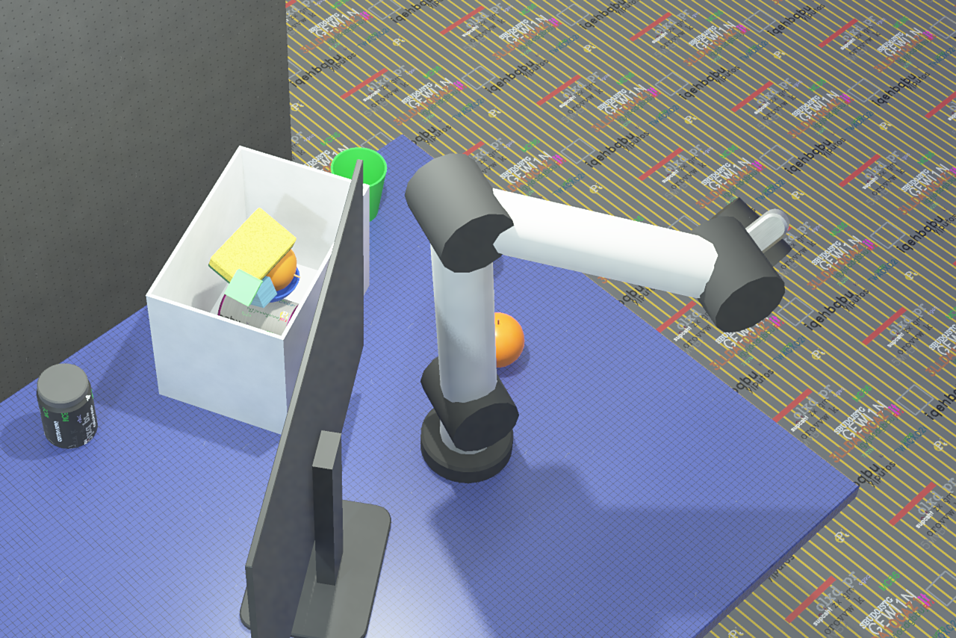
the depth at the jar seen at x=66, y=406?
2.74 m
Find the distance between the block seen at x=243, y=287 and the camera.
2.76 m
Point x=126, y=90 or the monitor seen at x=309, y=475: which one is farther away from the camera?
Point x=126, y=90
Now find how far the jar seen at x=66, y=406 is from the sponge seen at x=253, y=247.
0.34 m
